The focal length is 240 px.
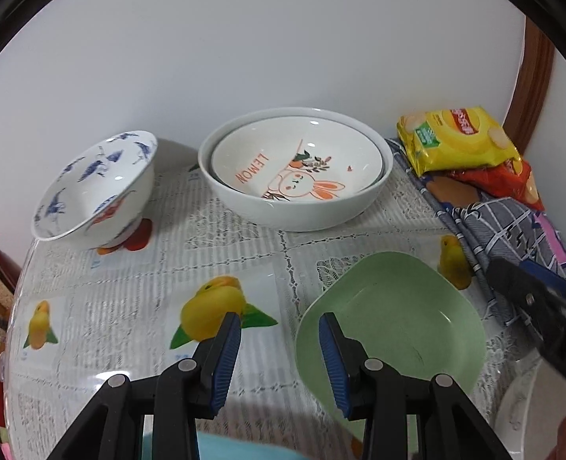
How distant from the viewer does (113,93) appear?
228 millimetres

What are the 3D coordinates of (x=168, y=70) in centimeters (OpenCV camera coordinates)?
(-14.1, -20.8, 23.5)

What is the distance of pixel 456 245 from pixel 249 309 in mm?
231

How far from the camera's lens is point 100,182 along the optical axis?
0.27 metres

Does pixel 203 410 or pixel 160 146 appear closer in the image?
pixel 203 410

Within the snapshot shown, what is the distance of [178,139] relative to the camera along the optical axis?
307 millimetres

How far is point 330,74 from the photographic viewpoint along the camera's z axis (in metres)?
0.28

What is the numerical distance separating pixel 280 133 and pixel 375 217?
6.30 inches

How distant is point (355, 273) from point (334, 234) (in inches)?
2.42

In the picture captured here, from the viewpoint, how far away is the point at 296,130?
0.30m

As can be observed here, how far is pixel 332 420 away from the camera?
0.434 feet

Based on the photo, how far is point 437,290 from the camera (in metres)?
0.17

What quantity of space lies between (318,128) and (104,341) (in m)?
0.35

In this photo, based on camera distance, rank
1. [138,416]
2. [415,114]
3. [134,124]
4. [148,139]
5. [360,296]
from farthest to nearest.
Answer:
[415,114]
[134,124]
[148,139]
[360,296]
[138,416]

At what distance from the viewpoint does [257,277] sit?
0.21 metres

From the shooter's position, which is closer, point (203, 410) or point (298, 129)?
point (203, 410)

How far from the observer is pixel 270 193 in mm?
265

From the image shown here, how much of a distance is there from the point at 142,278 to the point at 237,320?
6.29 inches

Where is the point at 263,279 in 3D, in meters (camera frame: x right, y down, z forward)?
(-0.016, 0.043, 0.204)

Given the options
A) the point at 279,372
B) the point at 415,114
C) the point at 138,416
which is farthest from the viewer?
the point at 415,114

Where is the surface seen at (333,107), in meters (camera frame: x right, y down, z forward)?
(0.074, -0.182, 0.322)

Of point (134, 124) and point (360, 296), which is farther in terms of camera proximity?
point (134, 124)

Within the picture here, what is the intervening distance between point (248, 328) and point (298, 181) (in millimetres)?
171
